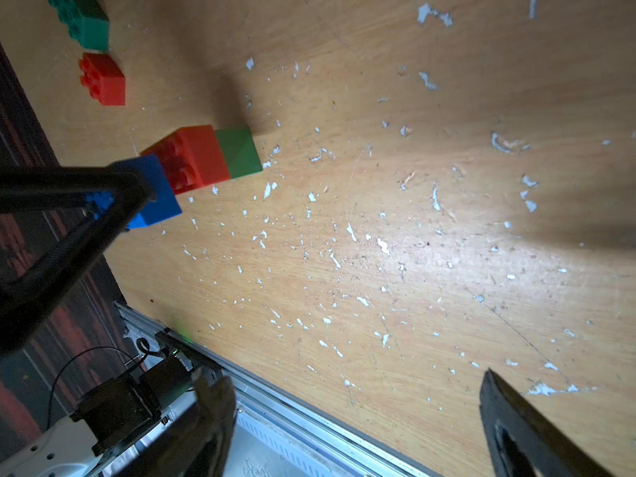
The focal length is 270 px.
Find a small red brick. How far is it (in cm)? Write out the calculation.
Position in the image: (103, 78)
Edge pixels: (80, 79), (125, 79)
Apparent size = 125 - 80 = 45 px
True size ~ 4.4 cm
Depth = focal length * true size / apparent size = 270 * 4.4 / 45 = 26.4 cm
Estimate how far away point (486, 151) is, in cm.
12.3
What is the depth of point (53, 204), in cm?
11.4
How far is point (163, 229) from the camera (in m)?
0.345
